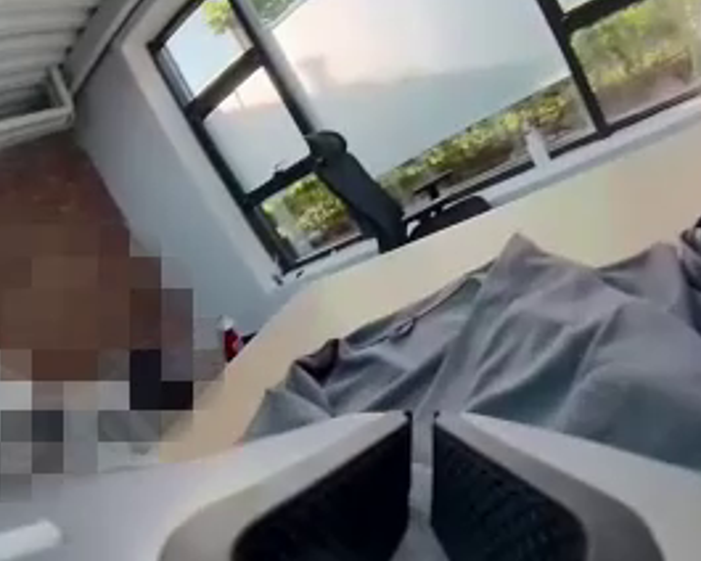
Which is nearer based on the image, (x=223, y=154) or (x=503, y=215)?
(x=503, y=215)

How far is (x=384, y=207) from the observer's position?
6.271 ft

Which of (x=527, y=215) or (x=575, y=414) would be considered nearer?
(x=575, y=414)

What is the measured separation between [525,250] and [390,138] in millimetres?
2169

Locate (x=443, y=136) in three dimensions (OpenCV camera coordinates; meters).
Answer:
(0.547, -0.871, 2.248)

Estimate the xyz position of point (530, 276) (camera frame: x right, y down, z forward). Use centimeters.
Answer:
(17.9, -0.1, 37.2)

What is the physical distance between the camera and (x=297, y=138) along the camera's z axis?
2.662 metres

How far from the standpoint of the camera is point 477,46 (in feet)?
6.159

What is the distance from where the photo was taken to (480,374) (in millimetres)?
313

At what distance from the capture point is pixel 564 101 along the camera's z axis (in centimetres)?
183.9

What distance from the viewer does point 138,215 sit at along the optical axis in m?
3.329

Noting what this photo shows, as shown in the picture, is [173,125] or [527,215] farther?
[173,125]

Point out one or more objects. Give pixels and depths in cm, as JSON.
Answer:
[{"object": "shirt", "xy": [625, 345], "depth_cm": 21.1}]

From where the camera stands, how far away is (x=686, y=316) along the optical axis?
0.203 m

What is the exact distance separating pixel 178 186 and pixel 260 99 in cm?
93.3

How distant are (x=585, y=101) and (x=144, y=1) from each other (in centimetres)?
291.4

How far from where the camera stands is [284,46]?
7.736 ft

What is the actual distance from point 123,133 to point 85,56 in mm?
663
